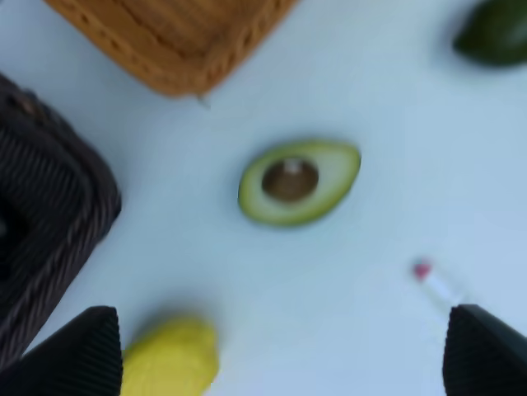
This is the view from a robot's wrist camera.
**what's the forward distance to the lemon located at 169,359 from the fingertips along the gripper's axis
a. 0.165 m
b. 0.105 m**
a

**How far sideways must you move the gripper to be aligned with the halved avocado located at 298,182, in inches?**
Right: 0.7 in

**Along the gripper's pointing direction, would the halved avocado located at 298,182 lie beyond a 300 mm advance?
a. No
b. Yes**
a

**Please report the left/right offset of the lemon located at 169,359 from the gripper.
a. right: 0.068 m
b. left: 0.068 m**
b

